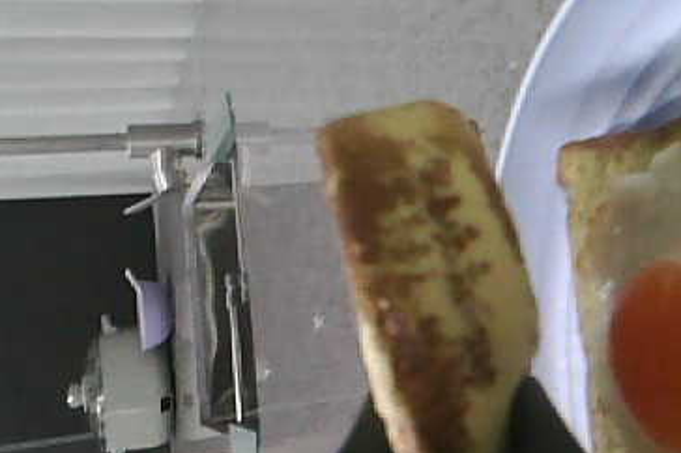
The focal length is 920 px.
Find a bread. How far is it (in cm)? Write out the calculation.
Pixel: (442, 292)
Edge pixels: (359, 338), (535, 300)
Size in the image = √((535 − 359)² + (338 − 300)²) = 180 px
True size ≈ 2.0 cm
Distance from the camera = focal length × true size ÷ size in the image = 920 × 2.0 ÷ 180 = 10.2 cm
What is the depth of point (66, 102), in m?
1.421
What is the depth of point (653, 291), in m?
0.186
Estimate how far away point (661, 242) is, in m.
0.187
